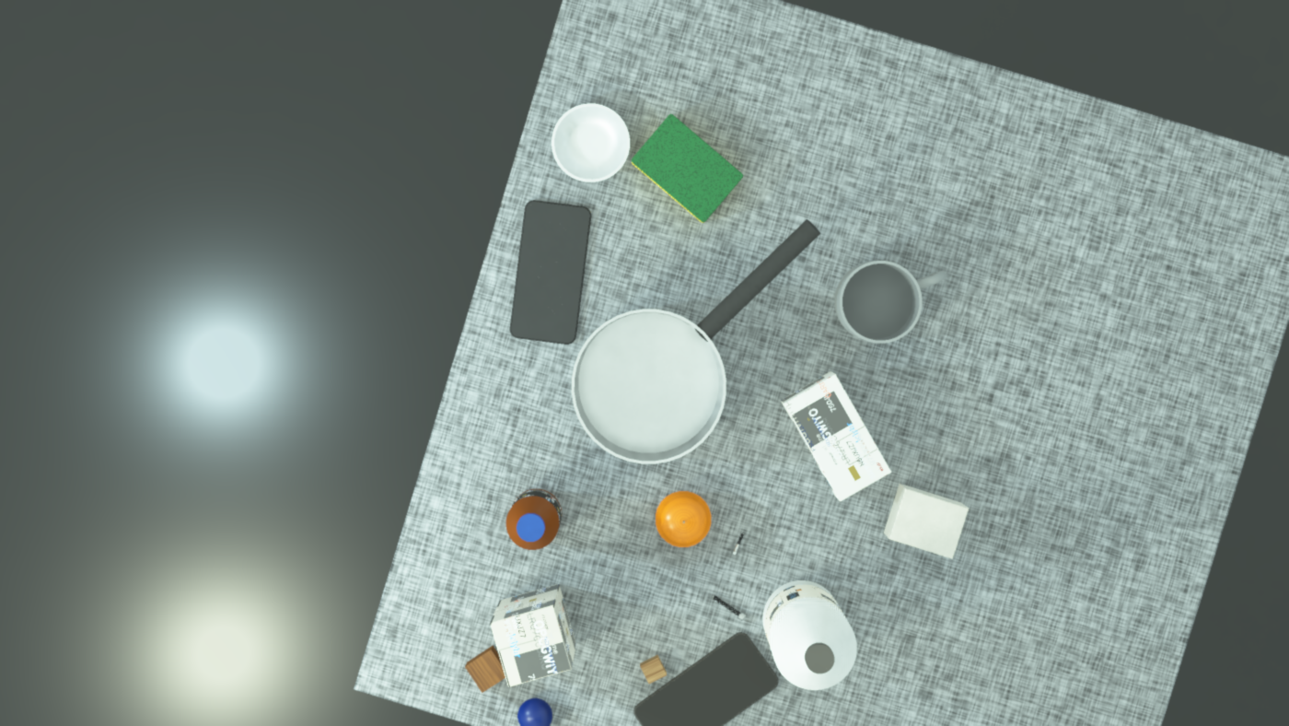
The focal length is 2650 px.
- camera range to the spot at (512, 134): 3.64 m.
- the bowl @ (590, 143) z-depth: 2.98 m.
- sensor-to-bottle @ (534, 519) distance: 2.84 m.
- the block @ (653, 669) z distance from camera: 2.99 m.
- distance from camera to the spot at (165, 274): 3.64 m.
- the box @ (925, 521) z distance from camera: 2.93 m.
